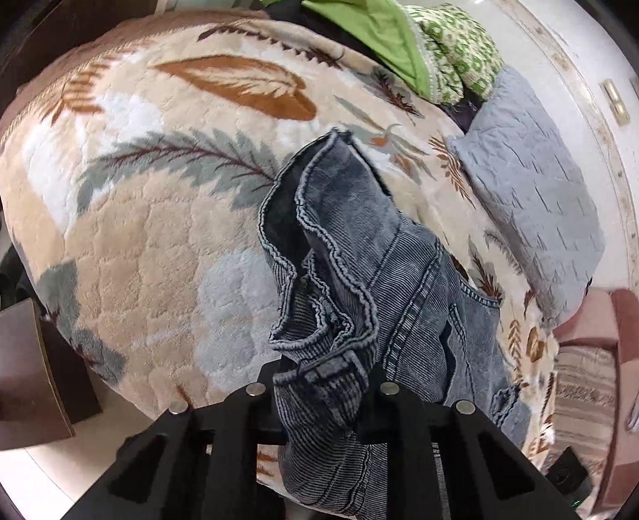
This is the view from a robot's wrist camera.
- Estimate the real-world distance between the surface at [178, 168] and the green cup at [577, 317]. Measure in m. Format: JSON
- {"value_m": null}
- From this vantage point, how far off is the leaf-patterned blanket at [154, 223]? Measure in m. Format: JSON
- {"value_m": 0.120}
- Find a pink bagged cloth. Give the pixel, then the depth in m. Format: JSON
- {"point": null, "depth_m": null}
